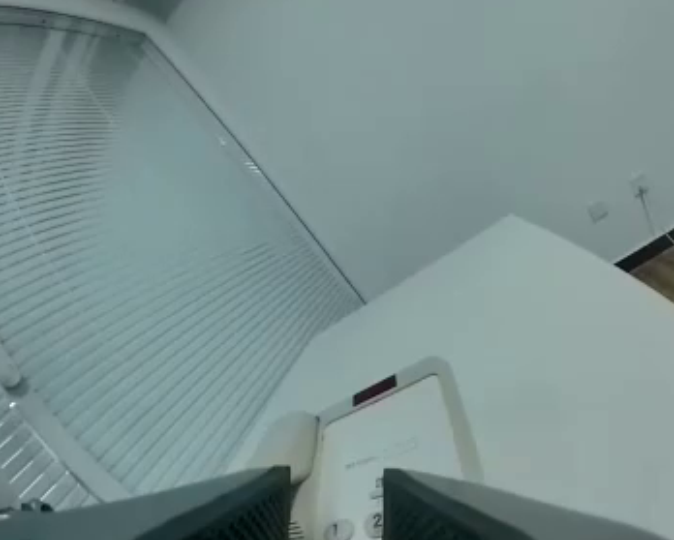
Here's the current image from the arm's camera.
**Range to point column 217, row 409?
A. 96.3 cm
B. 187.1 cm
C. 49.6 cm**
C

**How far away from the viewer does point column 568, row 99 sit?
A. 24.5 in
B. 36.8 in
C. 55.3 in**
B

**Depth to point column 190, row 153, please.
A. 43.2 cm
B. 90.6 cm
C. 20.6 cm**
B

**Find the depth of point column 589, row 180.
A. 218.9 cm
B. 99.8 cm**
B

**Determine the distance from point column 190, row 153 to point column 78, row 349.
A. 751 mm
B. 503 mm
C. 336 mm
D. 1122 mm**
A

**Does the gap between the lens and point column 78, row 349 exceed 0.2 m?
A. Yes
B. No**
A

